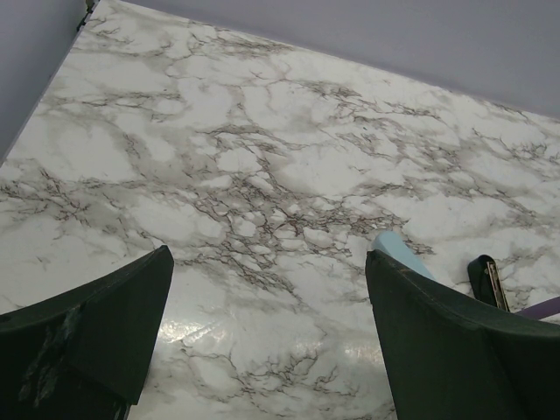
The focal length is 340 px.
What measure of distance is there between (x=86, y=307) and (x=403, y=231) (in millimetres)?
439

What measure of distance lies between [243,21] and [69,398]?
60.9 cm

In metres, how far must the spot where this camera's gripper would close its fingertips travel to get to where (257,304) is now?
0.252

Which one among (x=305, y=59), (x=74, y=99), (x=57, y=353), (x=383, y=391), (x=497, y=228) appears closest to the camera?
(x=57, y=353)

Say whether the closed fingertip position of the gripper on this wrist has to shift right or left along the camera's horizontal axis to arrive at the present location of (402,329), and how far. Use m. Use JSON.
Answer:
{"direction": "right", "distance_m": 0.044}

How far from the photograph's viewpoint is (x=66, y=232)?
1.236 feet

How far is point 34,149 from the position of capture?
0.409m

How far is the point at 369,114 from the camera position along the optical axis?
1.799ft

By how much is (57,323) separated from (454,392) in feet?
0.291

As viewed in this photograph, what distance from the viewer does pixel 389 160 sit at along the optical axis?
1.691 ft

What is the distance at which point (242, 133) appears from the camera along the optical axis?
48.2cm

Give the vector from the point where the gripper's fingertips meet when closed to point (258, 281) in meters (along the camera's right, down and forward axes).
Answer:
(-0.021, 0.059, 0.249)

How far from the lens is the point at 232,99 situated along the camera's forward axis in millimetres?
503

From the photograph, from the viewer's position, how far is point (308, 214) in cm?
44.8

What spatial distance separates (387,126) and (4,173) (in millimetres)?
519

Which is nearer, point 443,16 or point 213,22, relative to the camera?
point 443,16

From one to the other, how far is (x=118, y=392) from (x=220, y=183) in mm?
354

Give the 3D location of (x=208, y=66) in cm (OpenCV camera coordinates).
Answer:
(-11.3, -22.5, 52.2)

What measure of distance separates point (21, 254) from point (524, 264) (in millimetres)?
636

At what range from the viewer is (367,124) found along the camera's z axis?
538 millimetres

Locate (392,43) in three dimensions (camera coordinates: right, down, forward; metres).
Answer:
(0.183, -0.285, 0.566)

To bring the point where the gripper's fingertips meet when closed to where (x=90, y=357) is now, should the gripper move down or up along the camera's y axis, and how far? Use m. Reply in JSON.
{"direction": "down", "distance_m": 0.018}

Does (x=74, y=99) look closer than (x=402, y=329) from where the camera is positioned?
No

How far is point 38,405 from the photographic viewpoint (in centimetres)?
7.1

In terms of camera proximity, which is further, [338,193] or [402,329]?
[338,193]

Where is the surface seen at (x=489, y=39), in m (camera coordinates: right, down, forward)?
(0.329, -0.277, 0.539)

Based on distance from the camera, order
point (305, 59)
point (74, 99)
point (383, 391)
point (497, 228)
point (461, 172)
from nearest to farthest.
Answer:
point (383, 391)
point (74, 99)
point (497, 228)
point (461, 172)
point (305, 59)
